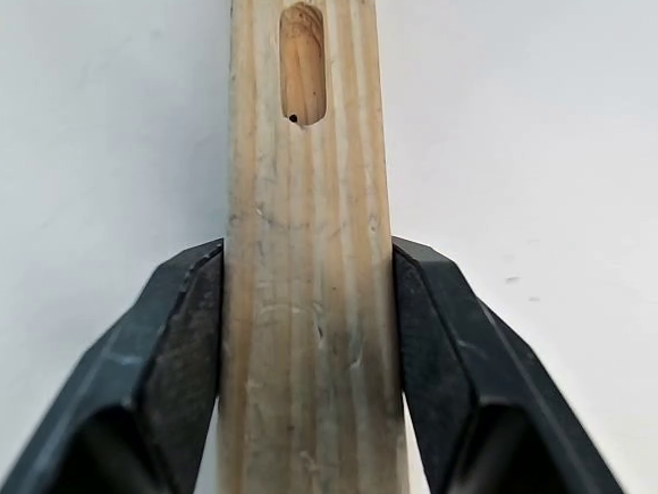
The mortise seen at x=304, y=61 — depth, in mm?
Approx. 95 millimetres

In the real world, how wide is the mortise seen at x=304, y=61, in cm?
Approx. 1.2 centimetres

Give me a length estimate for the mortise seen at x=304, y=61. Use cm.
Approx. 3.5 centimetres

